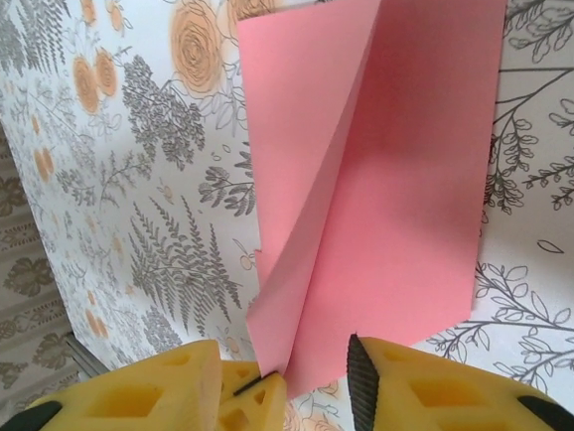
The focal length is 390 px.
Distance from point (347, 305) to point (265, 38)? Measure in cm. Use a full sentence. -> Measured in 3D, the distance from point (265, 38) to point (347, 305) is 10.5 cm.
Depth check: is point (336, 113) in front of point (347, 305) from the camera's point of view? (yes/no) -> yes
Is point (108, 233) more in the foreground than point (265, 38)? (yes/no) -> no
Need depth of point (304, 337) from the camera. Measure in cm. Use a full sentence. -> The picture puts point (304, 337) at a depth of 17.3 cm.
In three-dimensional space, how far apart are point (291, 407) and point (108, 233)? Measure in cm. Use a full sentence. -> The real-world distance between point (291, 407) and point (108, 233) is approximately 22.3 cm.
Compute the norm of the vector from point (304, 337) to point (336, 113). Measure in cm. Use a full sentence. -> The distance separating point (304, 337) and point (336, 113) is roughly 9.9 cm.
